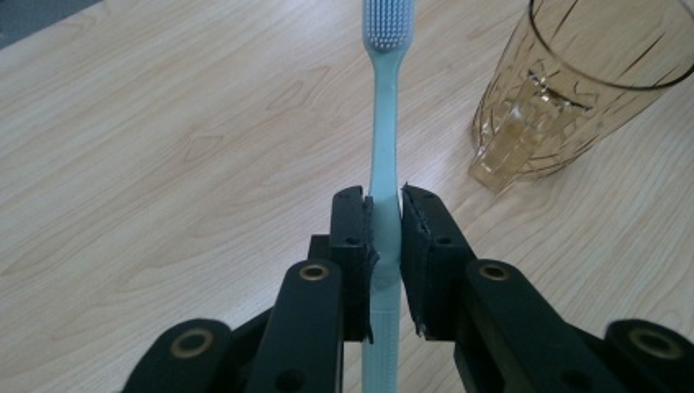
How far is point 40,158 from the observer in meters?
0.25

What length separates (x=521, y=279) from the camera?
2.75 inches

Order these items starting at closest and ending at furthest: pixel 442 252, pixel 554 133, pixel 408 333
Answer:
pixel 442 252, pixel 554 133, pixel 408 333

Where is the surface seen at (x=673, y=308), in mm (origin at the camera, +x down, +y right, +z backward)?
(66, 193, -209)

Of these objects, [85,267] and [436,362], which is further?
[85,267]

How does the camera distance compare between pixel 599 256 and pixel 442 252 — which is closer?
pixel 442 252

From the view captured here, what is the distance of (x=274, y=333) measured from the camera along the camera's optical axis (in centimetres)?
5.6

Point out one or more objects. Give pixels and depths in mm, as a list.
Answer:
- pale blue toothbrush (382, 140): 101 mm
- mug (573, 90): 157 mm

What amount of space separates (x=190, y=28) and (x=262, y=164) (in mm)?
147

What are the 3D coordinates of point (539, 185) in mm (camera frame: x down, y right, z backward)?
(-7, 130, -240)

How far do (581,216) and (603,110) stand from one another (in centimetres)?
9.4

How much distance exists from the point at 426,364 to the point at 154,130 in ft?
0.79

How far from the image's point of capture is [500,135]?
0.691ft

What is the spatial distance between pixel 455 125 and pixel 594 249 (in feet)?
0.40

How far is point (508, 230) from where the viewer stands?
8.99 inches

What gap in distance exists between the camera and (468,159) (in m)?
0.25

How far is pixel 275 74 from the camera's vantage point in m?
0.28

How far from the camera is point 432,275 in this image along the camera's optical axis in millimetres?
79
